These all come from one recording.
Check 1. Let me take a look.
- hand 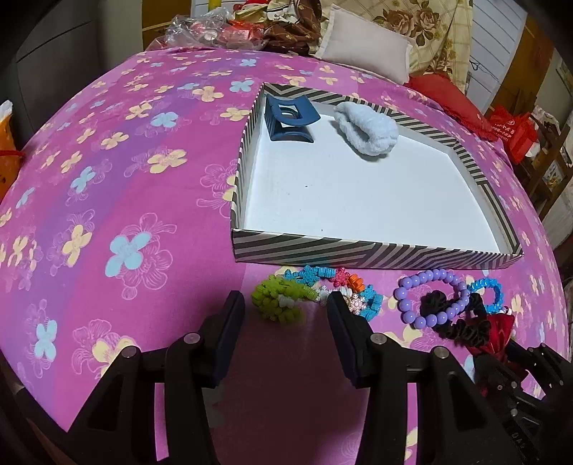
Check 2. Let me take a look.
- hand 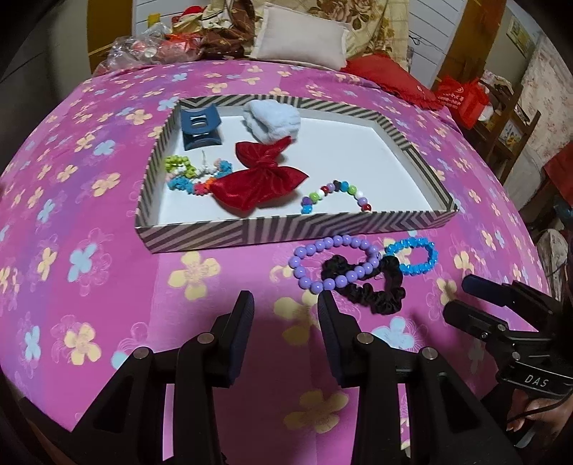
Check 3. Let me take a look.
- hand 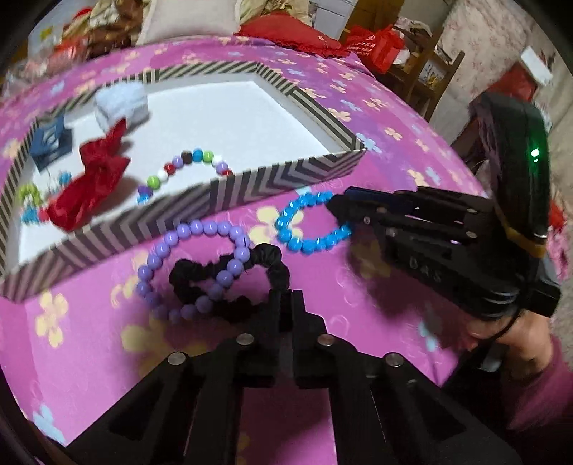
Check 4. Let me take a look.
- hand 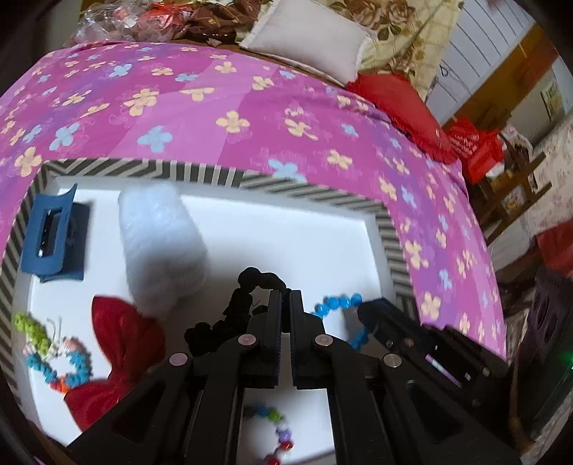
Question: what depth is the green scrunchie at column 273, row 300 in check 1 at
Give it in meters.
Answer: 0.122

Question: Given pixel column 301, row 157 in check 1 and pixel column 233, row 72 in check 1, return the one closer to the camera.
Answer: pixel column 301, row 157 in check 1

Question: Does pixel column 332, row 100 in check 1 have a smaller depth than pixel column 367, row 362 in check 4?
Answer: No.

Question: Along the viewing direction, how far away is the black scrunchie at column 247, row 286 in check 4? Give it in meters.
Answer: 0.130

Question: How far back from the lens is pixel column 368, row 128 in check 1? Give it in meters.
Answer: 0.193

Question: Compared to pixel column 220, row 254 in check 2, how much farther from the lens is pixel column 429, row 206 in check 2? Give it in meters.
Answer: 0.081

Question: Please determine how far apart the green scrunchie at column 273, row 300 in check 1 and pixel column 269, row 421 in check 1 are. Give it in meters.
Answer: 0.073

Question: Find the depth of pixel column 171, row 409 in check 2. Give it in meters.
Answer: 0.099

